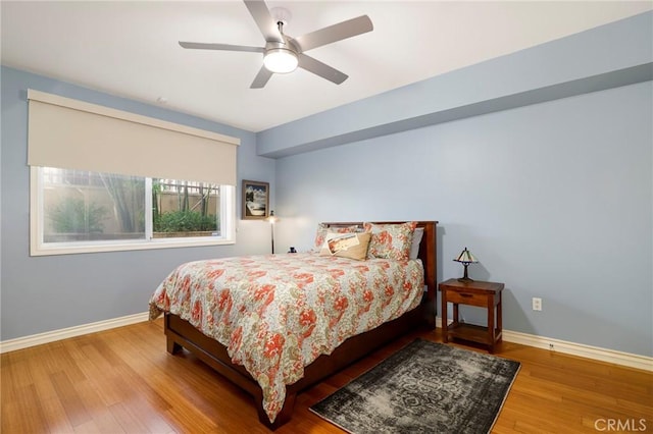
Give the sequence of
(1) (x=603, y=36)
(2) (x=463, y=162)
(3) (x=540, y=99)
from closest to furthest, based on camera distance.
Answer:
(1) (x=603, y=36), (3) (x=540, y=99), (2) (x=463, y=162)

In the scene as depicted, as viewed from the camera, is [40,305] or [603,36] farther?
[40,305]

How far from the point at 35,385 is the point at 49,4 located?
2624 mm

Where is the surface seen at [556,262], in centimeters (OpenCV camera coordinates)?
(204, 40, 269)

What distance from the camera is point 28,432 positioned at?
1.67 meters

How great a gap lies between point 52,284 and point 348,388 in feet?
9.98

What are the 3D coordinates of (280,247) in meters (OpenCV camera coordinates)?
(-0.78, 0.51, 5.11)

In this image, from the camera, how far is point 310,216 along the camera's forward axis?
15.4ft

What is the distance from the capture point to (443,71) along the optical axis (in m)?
2.92

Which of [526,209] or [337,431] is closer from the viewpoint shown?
[337,431]

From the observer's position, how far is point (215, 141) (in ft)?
14.1

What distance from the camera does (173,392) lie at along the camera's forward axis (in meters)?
2.05

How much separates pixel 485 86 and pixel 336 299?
7.57 feet

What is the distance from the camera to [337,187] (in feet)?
14.4

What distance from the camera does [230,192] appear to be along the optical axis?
4.60 meters

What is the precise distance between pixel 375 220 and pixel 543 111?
6.67 ft

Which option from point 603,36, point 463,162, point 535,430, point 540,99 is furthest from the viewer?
point 463,162

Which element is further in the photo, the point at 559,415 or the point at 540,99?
the point at 540,99

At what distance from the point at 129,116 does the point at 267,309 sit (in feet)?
9.97

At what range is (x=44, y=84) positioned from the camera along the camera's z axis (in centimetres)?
296

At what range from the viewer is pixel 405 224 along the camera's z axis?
3234mm

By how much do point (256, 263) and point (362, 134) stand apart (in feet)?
7.00

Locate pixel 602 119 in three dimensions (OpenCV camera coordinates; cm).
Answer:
(228, -81, 251)
